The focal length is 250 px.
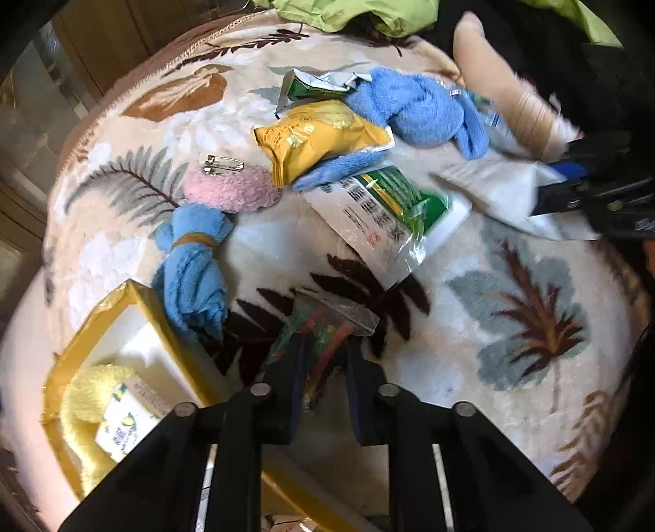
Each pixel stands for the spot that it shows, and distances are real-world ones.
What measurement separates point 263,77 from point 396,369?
0.933 feet

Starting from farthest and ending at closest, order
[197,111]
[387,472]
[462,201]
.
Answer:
[197,111] → [462,201] → [387,472]

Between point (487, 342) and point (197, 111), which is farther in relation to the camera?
point (197, 111)

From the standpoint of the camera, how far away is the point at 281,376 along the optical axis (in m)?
0.09

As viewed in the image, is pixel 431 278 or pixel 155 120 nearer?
pixel 431 278

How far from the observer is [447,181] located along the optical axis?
160 millimetres

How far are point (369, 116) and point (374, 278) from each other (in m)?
0.11

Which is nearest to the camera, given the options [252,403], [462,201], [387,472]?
[252,403]

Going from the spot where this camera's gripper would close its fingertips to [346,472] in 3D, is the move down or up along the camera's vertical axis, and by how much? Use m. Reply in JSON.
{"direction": "down", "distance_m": 0.072}

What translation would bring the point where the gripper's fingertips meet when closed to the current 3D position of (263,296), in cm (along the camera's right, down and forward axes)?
(-3.4, -2.4, 0.5)

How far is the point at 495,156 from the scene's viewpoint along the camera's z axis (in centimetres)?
17.8

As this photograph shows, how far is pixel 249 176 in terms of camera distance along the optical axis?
12.5 centimetres

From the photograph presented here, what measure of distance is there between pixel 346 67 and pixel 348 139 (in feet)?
0.54

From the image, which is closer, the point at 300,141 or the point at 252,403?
the point at 252,403

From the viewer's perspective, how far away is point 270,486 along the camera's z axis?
67 millimetres

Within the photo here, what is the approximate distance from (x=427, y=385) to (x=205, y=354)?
119mm

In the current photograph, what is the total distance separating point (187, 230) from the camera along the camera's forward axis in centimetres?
11.8

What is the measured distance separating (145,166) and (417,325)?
9.53 inches

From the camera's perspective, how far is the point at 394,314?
13.1 centimetres

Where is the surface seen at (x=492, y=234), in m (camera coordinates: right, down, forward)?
(0.121, -0.031, 0.151)

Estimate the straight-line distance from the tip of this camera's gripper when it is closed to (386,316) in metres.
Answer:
0.04

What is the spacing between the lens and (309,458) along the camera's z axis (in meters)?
0.11

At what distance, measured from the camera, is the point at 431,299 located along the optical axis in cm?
13.3

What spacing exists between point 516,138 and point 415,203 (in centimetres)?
19.9

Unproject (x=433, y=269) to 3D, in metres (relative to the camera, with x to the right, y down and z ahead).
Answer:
(0.064, -0.004, 0.139)

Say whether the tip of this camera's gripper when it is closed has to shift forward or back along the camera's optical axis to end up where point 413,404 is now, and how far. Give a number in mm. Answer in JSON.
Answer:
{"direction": "back", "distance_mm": 61}

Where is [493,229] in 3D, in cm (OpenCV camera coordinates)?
(12.3, -3.4, 15.3)
